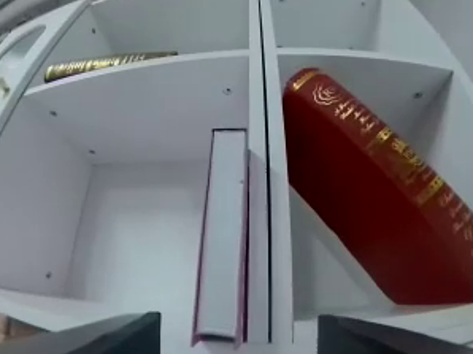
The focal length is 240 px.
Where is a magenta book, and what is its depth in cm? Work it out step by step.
Position in the image: (224, 232)
Edge pixels: (202, 236), (246, 237)
Apparent size = √((246 − 202)² + (237 − 236)²) = 44 px
Physical size ≈ 3.0 cm
Depth = focal length × physical size ÷ apparent size = 240 × 3.0 ÷ 44 = 16.4 cm
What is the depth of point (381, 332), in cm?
6.6
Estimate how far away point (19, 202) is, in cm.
32.3
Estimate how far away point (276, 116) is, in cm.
22.7
